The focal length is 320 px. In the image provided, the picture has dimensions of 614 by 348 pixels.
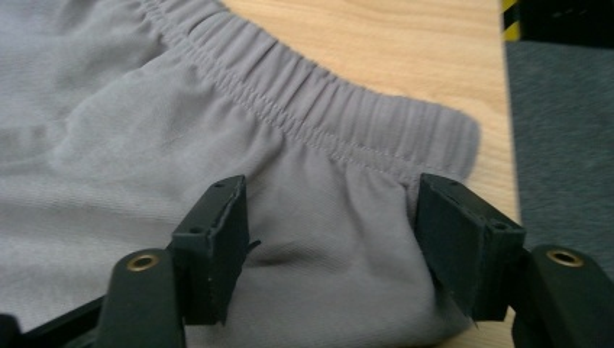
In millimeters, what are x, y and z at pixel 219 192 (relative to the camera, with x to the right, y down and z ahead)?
(-24, 5, 87)

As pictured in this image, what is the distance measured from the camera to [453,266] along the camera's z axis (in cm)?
7.8

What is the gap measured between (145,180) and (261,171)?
4.6 cm

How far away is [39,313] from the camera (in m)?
0.092

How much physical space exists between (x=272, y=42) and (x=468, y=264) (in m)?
0.129

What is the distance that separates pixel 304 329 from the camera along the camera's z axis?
0.086 metres

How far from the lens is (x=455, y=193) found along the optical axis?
84mm

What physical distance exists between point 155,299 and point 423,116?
0.338ft

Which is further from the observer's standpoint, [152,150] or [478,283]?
[152,150]

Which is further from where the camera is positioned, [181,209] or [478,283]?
[181,209]

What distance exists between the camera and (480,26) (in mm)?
156

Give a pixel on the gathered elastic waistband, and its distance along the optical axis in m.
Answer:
(348, 109), 0.123 m

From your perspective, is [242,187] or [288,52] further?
[288,52]

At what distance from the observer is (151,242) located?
0.104 meters

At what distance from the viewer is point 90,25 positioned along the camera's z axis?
6.62 inches

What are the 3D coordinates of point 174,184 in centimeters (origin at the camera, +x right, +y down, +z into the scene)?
(-5.0, 0.4, 12.0)

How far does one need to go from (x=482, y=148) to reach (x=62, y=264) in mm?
149

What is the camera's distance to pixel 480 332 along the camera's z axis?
8.5 cm
